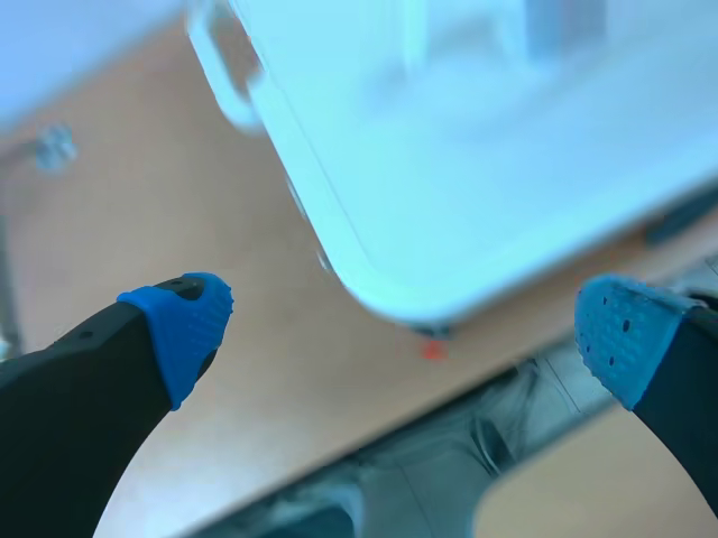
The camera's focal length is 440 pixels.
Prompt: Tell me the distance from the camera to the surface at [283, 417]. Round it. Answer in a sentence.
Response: It's roughly 0.49 m from the lens.

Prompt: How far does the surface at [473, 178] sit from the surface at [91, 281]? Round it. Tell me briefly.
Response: Roughly 0.55 m.

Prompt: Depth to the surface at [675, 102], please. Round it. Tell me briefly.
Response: Roughly 0.24 m from the viewpoint.

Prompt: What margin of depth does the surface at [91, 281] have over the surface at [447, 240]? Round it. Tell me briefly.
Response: Around 0.34 m, I think.

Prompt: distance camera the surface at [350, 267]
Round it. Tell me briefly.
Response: Roughly 0.26 m.

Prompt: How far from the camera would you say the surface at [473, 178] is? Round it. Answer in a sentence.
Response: That's 0.26 m.

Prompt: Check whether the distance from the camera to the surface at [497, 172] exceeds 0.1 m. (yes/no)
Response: yes

